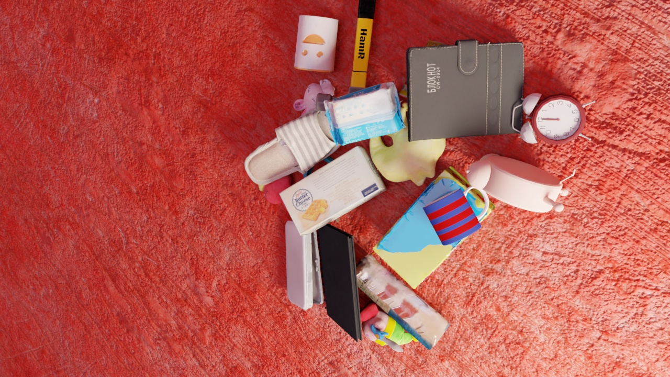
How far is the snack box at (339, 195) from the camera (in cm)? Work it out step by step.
Endpoints: (289, 215), (374, 166)
True span ≈ 20.9 cm
Span in the image = sqrt((374 - 289)^2 + (215 - 166)^2) = 98 px
Focal length ≈ 480 px
Depth = focal length * true span / span in the image = 480 * 20.9 / 98 = 102.4 cm
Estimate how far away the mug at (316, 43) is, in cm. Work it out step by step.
Endpoints: (319, 16), (313, 71)
True span ≈ 11.3 cm
Span in the image = sqrt((319 - 313)^2 + (71 - 16)^2) = 55 px
Depth = focal length * true span / span in the image = 480 * 11.3 / 55 = 98.6 cm
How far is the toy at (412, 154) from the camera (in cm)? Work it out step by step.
Endpoints: (369, 149), (444, 149)
True span ≈ 14.9 cm
Span in the image = 444 - 369 = 75 px
Depth = focal length * true span / span in the image = 480 * 14.9 / 75 = 95.4 cm
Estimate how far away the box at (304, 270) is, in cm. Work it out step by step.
Endpoints: (293, 222), (296, 305)
True span ≈ 19.7 cm
Span in the image = sqrt((296 - 293)^2 + (305 - 222)^2) = 83 px
Depth = focal length * true span / span in the image = 480 * 19.7 / 83 = 113.9 cm
